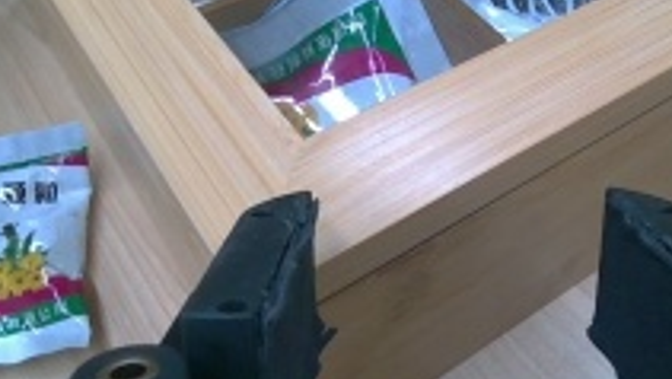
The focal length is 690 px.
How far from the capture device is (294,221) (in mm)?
87

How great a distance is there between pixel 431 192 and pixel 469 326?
2.63 inches

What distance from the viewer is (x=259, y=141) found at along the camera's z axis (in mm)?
123

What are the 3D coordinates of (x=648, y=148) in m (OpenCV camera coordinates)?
(0.073, -0.010, 0.156)

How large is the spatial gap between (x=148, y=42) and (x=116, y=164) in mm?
107

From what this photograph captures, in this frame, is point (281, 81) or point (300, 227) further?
point (281, 81)

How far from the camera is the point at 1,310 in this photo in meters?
0.200

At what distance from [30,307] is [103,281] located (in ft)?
0.069

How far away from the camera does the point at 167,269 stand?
212 mm

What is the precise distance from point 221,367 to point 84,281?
0.512 ft

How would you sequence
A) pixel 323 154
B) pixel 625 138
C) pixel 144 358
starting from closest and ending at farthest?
1. pixel 144 358
2. pixel 323 154
3. pixel 625 138

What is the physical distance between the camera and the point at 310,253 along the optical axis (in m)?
0.088

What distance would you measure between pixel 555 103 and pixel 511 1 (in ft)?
0.221

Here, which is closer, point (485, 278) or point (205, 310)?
point (205, 310)

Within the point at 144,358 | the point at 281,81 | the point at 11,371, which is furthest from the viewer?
the point at 11,371

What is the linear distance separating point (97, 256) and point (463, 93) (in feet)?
0.446

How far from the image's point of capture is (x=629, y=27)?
13.8cm

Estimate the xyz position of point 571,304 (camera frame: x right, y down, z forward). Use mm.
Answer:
(69, 34, 197)

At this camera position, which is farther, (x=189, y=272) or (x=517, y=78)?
(x=189, y=272)

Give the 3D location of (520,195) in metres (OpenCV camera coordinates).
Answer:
(0.037, 0.001, 0.134)

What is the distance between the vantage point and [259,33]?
163mm

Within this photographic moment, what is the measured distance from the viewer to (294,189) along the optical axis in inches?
4.60

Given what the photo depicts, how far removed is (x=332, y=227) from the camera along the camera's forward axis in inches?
4.39
